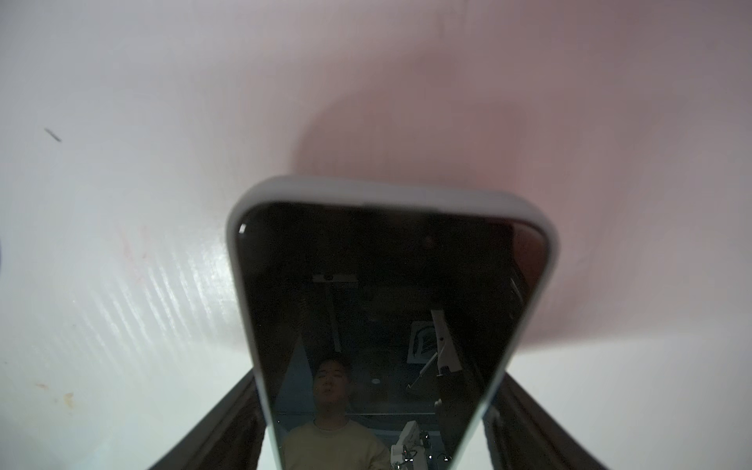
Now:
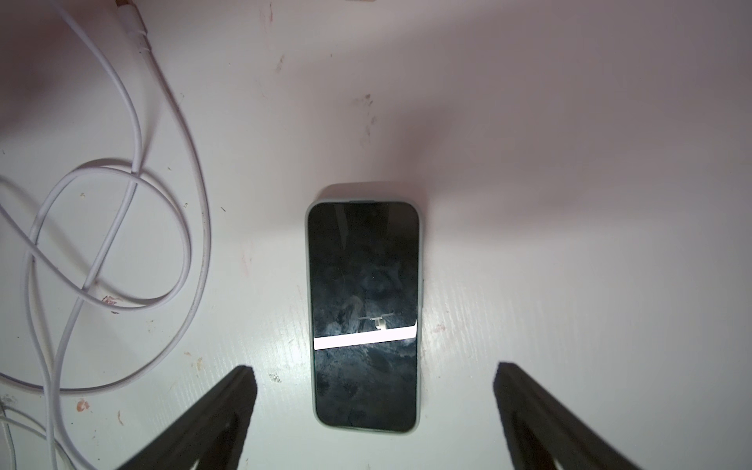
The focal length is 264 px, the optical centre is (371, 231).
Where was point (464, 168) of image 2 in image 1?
[660, 136]
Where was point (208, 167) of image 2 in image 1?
out of view
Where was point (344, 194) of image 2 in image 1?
[372, 143]
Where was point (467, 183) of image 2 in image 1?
[647, 171]
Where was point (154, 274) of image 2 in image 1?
out of view
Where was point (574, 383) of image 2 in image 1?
[638, 455]
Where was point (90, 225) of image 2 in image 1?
out of view
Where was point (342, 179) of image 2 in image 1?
[372, 106]
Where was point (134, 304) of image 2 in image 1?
out of view
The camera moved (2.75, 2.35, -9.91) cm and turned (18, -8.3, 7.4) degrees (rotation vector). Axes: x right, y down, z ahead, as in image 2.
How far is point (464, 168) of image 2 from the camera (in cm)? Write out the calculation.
In image 1: (660, 136)
Lens distortion: small
With the camera's turn undone = (660, 136) rotated by (-18, 8.3, -7.4) degrees = (714, 172)
Shift in x = 714 - 464 = 250 px
Pixels from centre = 714 - 371 = 343 px
Depth = (focal length × move right - pixels from centre × move ahead) / shift = (264 × 2.75 - 343 × (-9.91)) / 250 = (726 - (-3399.13)) / 250 = 4125.13 / 250 = 16.5 cm
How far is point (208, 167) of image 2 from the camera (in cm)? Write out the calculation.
In image 1: out of view, so can't triangulate
Depth by eye ≈ 18.1 cm
